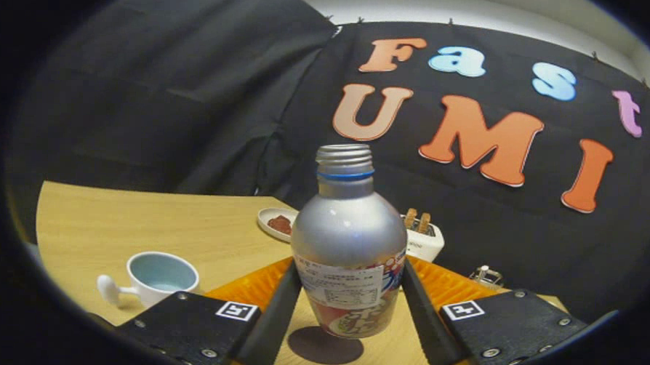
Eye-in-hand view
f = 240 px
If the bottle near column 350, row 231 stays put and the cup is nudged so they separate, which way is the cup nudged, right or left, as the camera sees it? left
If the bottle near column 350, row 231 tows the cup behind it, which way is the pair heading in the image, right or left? right
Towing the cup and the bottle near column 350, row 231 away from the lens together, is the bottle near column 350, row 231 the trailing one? yes
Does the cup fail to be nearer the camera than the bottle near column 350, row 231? yes
